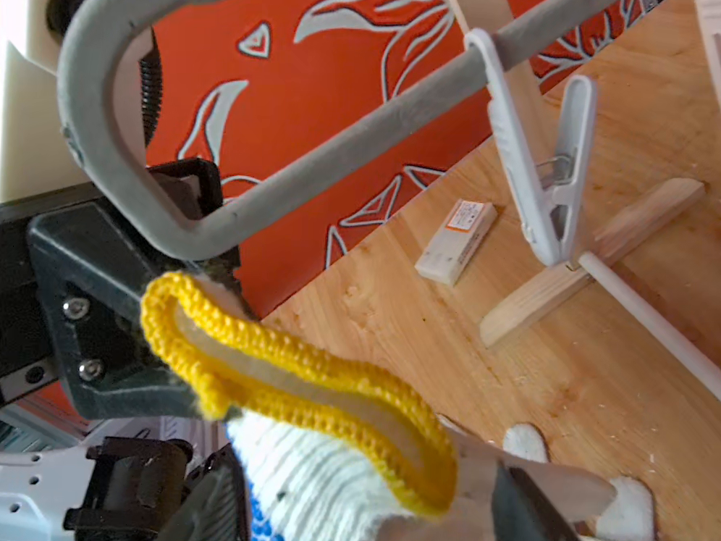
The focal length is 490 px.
Q: Give the depth of point x=605, y=261 relative to the camera. Give it in cm.
A: The camera is 41.9 cm from point x=605, y=261.
Q: Give the depth of point x=107, y=539 relative to the camera. Give it in cm.
A: The camera is 37.3 cm from point x=107, y=539.
Q: Give the depth of point x=362, y=317 relative to the camera. Give it in cm.
A: The camera is 56.0 cm from point x=362, y=317.
Q: Give the depth of point x=7, y=457 relative to the camera. Give it in cm.
A: The camera is 37.4 cm from point x=7, y=457.
Q: Give the depth of point x=646, y=305 relative to the camera. Give it in cm.
A: The camera is 36.1 cm from point x=646, y=305.
Q: Give the depth of point x=391, y=287 relative to the camera. Give it in cm.
A: The camera is 56.4 cm from point x=391, y=287.
